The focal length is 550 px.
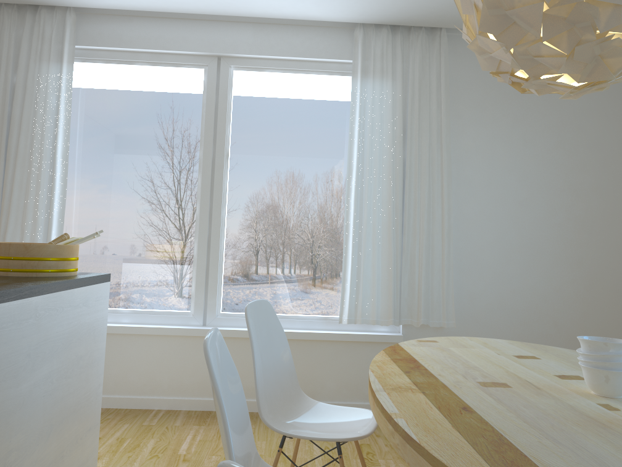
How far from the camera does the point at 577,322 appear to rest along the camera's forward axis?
388 cm

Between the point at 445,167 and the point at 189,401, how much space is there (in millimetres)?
2361

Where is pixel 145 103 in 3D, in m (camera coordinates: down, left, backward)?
(-0.93, 1.19, -3.87)

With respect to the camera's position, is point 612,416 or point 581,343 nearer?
point 612,416

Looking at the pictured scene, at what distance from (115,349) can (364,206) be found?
1944 mm

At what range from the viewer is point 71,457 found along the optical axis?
2370 millimetres

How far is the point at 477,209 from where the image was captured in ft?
12.7

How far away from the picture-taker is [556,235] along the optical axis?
389 centimetres

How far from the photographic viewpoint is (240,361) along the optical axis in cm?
377

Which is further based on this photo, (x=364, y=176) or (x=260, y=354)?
(x=364, y=176)

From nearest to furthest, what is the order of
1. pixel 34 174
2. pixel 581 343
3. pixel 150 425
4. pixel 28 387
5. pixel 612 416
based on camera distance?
pixel 612 416, pixel 581 343, pixel 28 387, pixel 150 425, pixel 34 174

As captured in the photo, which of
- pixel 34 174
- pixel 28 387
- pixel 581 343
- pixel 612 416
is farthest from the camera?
pixel 34 174

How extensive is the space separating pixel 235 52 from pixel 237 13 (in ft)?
0.86

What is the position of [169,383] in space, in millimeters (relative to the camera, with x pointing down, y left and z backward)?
(1007, 952, -3746)

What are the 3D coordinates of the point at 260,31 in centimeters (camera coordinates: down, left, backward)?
(-144, 36, -383)

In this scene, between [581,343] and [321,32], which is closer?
[581,343]

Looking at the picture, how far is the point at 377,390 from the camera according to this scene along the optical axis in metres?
1.57

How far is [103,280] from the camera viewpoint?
2626 millimetres

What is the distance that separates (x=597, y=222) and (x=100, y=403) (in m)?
3.41

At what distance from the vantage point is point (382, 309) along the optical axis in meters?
3.70

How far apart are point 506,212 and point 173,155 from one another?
2400 millimetres

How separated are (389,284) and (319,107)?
1356mm

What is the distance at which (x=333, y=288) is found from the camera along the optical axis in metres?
3.90
